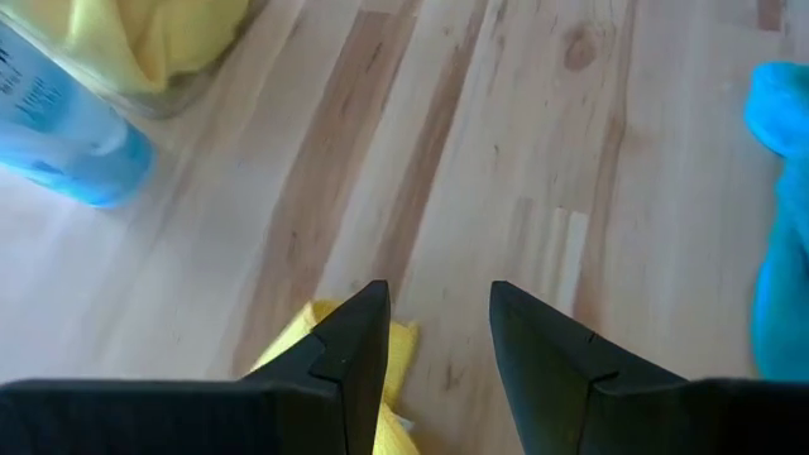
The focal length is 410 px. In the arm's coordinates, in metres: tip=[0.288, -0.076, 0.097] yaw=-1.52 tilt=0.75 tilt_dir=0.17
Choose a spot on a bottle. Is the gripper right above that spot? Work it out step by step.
Bottle: pixel (71, 145)
Going straight down, the gripper lands at: (451, 348)
Gap right in the picture ≈ -0.193 m
Gap up in the picture ≈ 0.099 m
Picture right, in the arm's axes = (cos(yaw), sin(yaw)) = (cos(-1.52), sin(-1.52)) = (0.051, -0.999)
Picture up, in the arm's axes = (-sin(yaw), cos(yaw)) = (0.999, 0.051)
Move = gap right · picture right + gap up · picture up = -0.193 · (0.051, -0.999) + 0.099 · (0.999, 0.051) = (0.089, 0.198) m
Target = tip + move = (0.288, -0.076) + (0.089, 0.198) = (0.377, 0.122) m
Length of the move = √(0.089² + 0.198²) = 0.217 m
Lined up (within 0.02 m)? 0.217 ≥ 0.02, so no
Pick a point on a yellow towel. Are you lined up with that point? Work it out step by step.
Yellow towel: pixel (124, 43)
Going straight down, the gripper lands at: (451, 348)
Gap right in the picture ≈ -0.179 m
Gap up in the picture ≈ 0.166 m
Picture right, in the arm's axes = (cos(yaw), sin(yaw)) = (cos(-1.52), sin(-1.52)) = (0.051, -0.999)
Picture up, in the arm's axes = (-sin(yaw), cos(yaw)) = (0.999, 0.051)
Move = gap right · picture right + gap up · picture up = -0.179 · (0.051, -0.999) + 0.166 · (0.999, 0.051) = (0.157, 0.187) m
Target = tip + move = (0.288, -0.076) + (0.157, 0.187) = (0.445, 0.111) m
Length of the move = √(0.157² + 0.187²) = 0.244 m
Lined up (within 0.02 m)? 0.244 ≥ 0.02, so no
